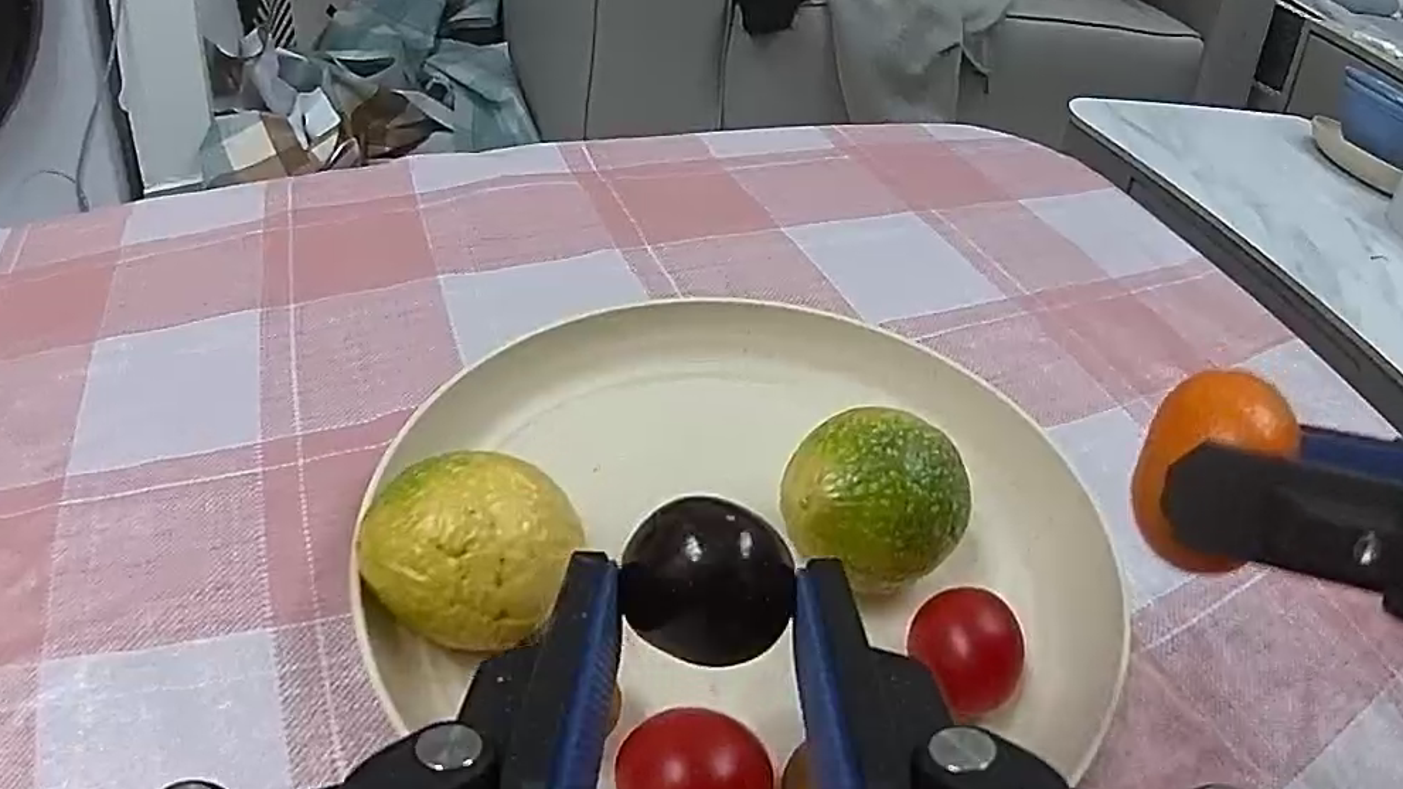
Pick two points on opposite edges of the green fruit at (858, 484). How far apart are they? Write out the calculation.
True size ≈ 4.6 cm
Edge pixels: (798, 446), (955, 546)
Apparent size = √((955 − 798)² + (546 − 446)²) = 186 px
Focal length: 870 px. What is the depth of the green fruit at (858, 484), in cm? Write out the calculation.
Distance from the camera = focal length × true size / apparent size = 870 × 4.6 / 186 = 21.5 cm
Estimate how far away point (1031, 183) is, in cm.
45.8
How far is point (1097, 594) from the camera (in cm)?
20.6
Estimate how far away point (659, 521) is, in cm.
12.1
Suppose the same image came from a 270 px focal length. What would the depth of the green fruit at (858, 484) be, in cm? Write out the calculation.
Distance from the camera = focal length × true size / apparent size = 270 × 4.6 / 186 = 6.7 cm
